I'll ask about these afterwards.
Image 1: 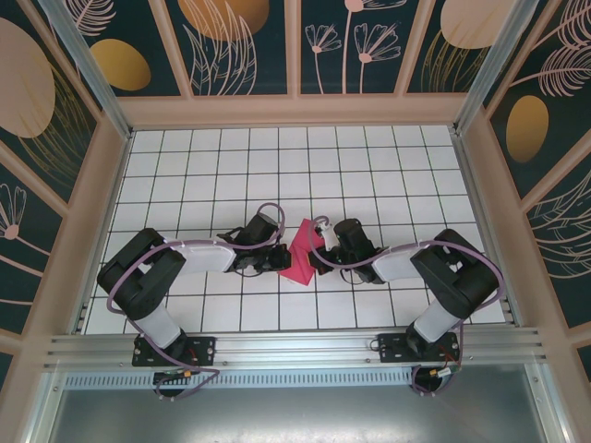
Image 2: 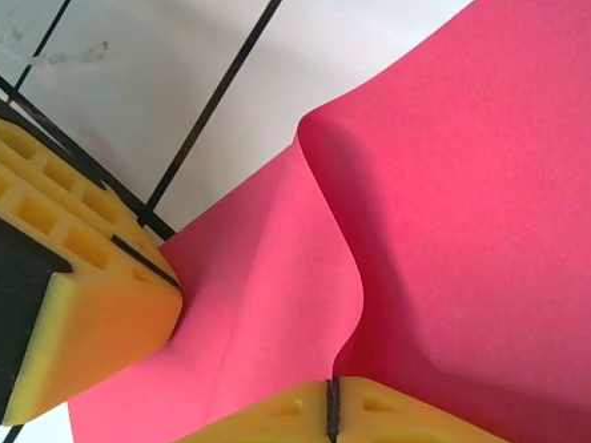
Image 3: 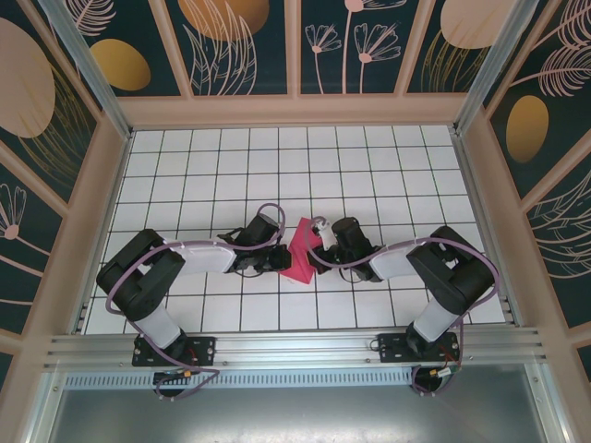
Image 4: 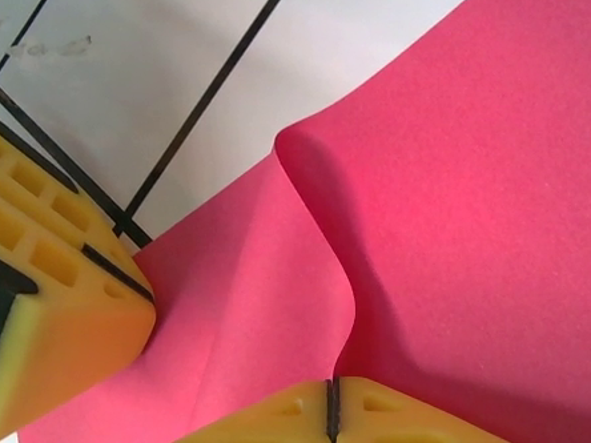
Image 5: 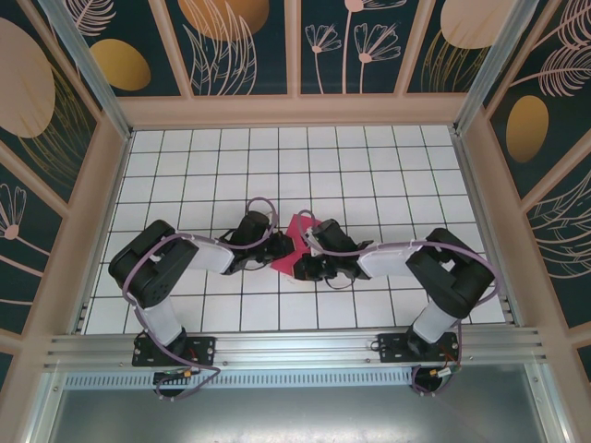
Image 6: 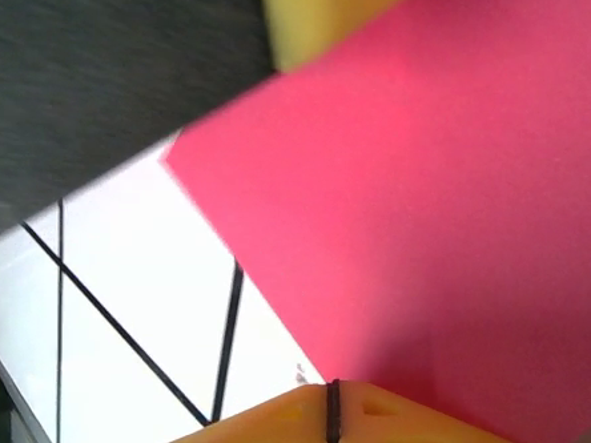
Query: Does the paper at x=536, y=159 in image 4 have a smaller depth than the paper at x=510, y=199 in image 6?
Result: No.
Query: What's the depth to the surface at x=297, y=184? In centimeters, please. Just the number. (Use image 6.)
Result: 10.5
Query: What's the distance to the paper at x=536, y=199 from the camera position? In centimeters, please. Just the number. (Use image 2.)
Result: 9.3
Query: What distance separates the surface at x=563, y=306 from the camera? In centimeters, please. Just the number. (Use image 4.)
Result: 8.5
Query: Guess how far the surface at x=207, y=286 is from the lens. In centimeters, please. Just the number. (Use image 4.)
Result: 12.3
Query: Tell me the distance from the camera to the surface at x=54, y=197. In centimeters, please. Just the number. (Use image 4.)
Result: 12.4
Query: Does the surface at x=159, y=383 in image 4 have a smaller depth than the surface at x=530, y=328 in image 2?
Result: No.
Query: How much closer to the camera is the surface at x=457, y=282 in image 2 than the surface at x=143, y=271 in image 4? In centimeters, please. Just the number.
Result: 3.8
